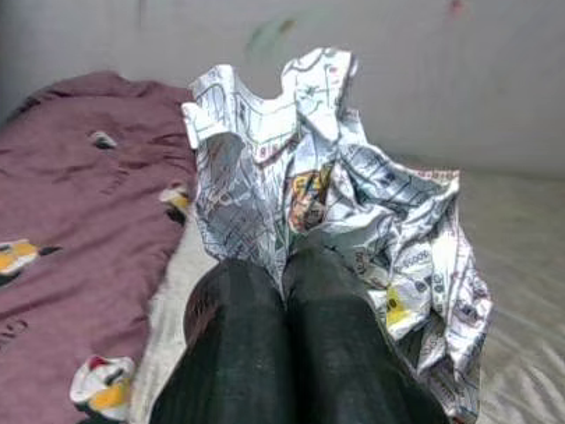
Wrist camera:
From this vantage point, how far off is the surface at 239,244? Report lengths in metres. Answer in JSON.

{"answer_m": 0.108}

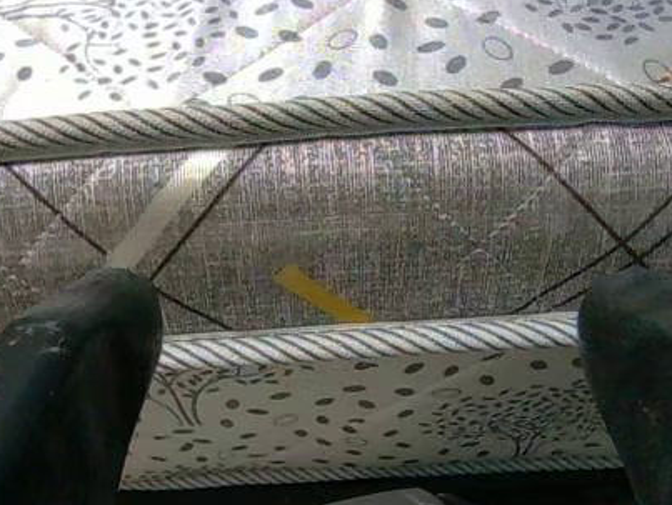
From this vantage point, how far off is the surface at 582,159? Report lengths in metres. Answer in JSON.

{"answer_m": 0.188}

